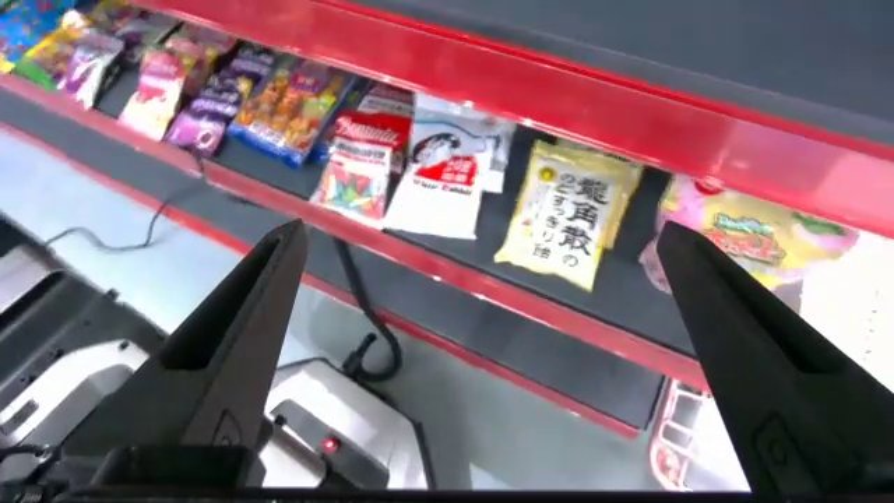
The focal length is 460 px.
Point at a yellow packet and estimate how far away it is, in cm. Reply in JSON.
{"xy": [579, 187], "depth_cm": 62.4}
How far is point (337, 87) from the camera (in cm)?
74.8
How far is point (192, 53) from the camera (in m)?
0.83
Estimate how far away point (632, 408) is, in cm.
93.6
